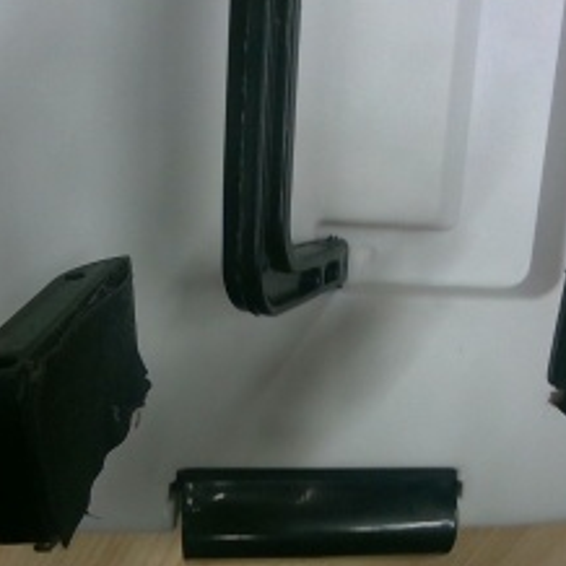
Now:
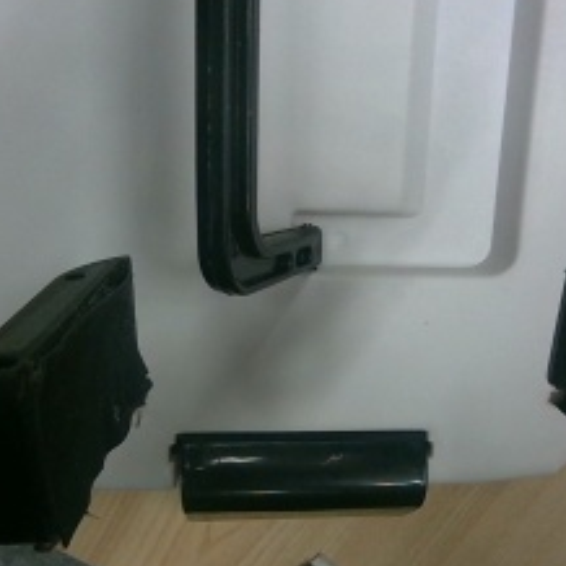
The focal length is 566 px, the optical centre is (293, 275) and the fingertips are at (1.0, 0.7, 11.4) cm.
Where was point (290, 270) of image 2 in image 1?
[317, 287]
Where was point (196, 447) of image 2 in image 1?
[199, 486]
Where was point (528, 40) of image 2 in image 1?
out of view
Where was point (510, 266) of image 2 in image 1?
[552, 287]
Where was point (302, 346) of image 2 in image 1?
[324, 373]
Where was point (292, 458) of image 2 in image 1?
[305, 497]
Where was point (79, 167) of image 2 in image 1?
[78, 162]
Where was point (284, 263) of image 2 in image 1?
[311, 279]
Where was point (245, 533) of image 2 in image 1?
out of view
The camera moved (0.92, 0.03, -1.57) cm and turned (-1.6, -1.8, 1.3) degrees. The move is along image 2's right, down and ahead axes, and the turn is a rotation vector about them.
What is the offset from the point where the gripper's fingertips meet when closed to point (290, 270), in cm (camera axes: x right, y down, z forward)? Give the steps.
In image 1: (317, 287)
Lens distortion: small
Corrected for the turn = (317, 287) rotated by (1.6, 1.8, -1.3) degrees = (335, 270)
Disparity in x = 335 − 290 = 45 px
Pixels from centre = 335 − 293 = 42 px
Depth = (focal length × move right − pixels from centre × move ahead) / disparity = (566 × 0.92 − 42 × (-1.57)) / 45 = (520.72 − (-65.94)) / 45 = 586.66 / 45 = 13.0 cm
Right of the camera = (x − centre x) × depth / focal length = (290 − 293) × 13.0 / 566 = -0.1 cm
Down from the camera = (y − centre y) × depth / focal length = (270 − 275) × 13.0 / 566 = -0.1 cm
From the fingertips = (right, down, depth) − fingertips = (-0.1, -0.1, 13.0) − (1.0, 0.7, 11.4) = (-1.1, -0.8, 1.6) cm
Between the fingers? no
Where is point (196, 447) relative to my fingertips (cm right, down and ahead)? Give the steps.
In image 1: (199, 486)
Lens distortion: small
Corrected for the turn = (199, 486) rotated by (1.6, 1.8, -1.3) degrees = (223, 469)
Disparity in x = 223 − 196 = 27 px
Pixels from centre = 223 − 293 = -70 px
Depth = (focal length × move right − pixels from centre × move ahead) / disparity = (566 × 0.92 − (-70) × (-1.57)) / 27 = (520.72 − 109.9) / 27 = 410.82 / 27 = 15.2 cm
Right of the camera = (x − centre x) × depth / focal length = (196 − 293) × 15.2 / 566 = -2.6 cm
Down from the camera = (y − centre y) × depth / focal length = (447 − 275) × 15.2 / 566 = 4.6 cm
From the fingertips = (right, down, depth) − fingertips = (-2.6, 4.6, 15.2) − (1.0, 0.7, 11.4) = (-3.6, 3.9, 3.8) cm
Between the fingers? no
